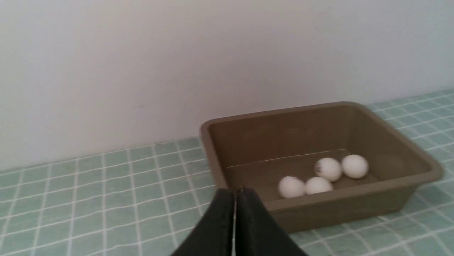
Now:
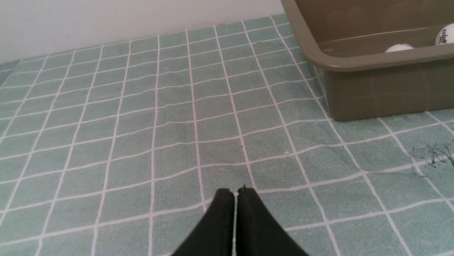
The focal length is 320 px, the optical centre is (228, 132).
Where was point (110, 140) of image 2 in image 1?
out of view
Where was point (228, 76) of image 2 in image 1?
[166, 196]
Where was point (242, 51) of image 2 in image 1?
[176, 171]
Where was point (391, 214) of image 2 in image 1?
out of view
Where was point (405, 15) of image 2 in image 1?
[295, 146]
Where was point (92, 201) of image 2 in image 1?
out of view
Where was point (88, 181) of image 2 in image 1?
out of view
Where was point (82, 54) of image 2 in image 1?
[31, 173]
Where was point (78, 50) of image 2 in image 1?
[26, 168]
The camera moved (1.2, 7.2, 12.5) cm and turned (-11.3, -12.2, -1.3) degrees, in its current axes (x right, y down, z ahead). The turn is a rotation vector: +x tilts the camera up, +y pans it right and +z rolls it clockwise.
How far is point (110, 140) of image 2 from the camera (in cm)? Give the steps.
Same point in image 1: out of view, so can't triangulate
Depth ≈ 36.3 cm
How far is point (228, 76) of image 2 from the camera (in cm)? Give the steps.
Same point in image 1: (166, 196)
Lens distortion: small
Corrected for the turn = (166, 196) rotated by (11.3, 12.2, 1.3) degrees = (235, 131)
Disparity in y = 131 - 76 = 55 px
Pixels from centre = 131 - 132 = -1 px
Depth = (focal length * move down - pixels from centre * move ahead) / disparity = (320 * 7.2 - (-1) * 12.5) / 55 = (2304 - (-12.5)) / 55 = 2316.5 / 55 = 42.1 cm
